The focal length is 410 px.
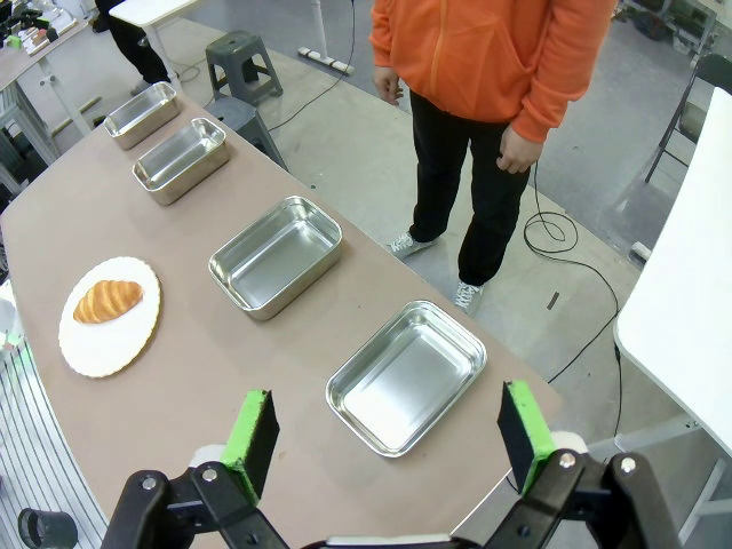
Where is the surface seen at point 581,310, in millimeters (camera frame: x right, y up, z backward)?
(875, -110, -1520)

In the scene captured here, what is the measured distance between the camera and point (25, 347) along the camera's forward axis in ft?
2.45

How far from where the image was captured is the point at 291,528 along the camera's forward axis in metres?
0.45

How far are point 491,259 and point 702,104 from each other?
8.727 feet

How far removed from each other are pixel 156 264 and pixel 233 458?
25.56 inches

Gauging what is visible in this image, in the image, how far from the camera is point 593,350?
143.2cm

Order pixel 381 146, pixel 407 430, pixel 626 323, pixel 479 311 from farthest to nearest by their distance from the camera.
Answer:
pixel 381 146 > pixel 479 311 > pixel 626 323 > pixel 407 430

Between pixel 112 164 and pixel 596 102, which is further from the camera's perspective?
pixel 596 102

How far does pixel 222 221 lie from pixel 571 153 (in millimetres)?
1929

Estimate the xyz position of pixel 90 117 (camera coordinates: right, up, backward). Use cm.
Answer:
(-215.1, 129.7, -252.1)

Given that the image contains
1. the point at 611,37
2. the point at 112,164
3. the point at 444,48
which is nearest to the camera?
the point at 444,48

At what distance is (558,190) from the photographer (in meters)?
1.82

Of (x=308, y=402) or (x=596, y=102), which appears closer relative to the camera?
(x=308, y=402)

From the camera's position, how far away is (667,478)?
1.13 m

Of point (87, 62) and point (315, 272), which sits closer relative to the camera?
point (315, 272)

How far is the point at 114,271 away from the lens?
63.8cm

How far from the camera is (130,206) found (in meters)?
0.73

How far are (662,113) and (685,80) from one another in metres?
0.83

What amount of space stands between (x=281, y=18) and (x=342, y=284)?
10.707 ft

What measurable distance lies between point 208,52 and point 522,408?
8.064 feet

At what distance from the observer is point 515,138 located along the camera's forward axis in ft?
2.55

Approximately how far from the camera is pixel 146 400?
53.6 centimetres

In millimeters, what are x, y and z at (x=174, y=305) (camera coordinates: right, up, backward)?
(-308, -36, -611)
